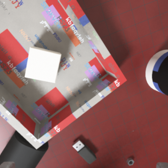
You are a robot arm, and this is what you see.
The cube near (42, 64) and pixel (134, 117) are 151 mm apart.
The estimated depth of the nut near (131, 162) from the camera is 249 mm.
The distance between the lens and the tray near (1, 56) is 177 mm.
